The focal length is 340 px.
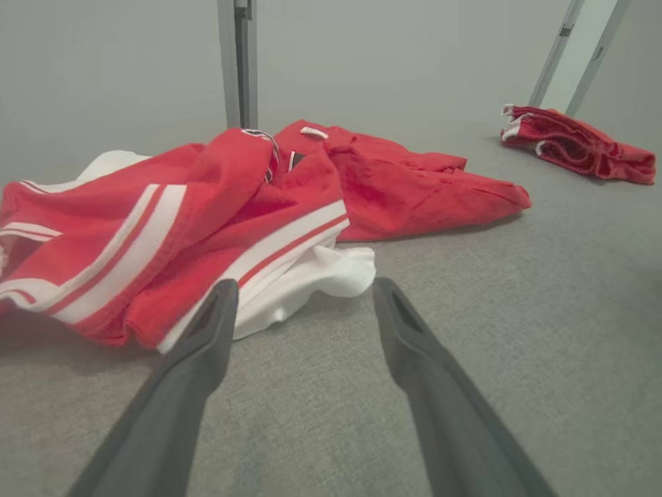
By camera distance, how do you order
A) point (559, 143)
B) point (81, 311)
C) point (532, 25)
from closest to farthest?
point (81, 311) → point (559, 143) → point (532, 25)

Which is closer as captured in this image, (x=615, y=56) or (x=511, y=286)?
(x=511, y=286)

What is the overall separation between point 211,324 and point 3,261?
0.167 metres

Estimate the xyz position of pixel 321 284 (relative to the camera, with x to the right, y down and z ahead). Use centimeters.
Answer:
(-0.5, 1.9, 18.2)

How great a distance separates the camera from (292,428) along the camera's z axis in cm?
15.1

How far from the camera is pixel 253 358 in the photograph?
171 mm

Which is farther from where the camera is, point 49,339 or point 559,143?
point 559,143

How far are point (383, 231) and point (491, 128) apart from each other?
40.4 cm

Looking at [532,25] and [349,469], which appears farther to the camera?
[532,25]

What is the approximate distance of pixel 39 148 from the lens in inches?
19.21

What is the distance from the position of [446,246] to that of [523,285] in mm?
56

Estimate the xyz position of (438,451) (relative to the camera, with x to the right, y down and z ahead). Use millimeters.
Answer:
(19, 36, 62)

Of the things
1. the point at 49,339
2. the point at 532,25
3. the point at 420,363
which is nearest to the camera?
the point at 420,363

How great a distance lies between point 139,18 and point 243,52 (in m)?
0.176

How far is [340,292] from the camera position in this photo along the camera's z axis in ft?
0.619

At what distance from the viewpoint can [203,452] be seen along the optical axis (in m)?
0.137

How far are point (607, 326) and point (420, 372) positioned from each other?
0.224 m

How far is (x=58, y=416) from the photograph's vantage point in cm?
13.7

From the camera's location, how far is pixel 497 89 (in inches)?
40.60

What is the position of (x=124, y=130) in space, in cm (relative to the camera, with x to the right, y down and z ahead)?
(-34.4, -19.7, 54.4)

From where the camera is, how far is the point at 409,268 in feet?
0.773

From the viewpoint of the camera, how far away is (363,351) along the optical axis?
184mm

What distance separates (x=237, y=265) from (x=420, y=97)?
85.8 cm
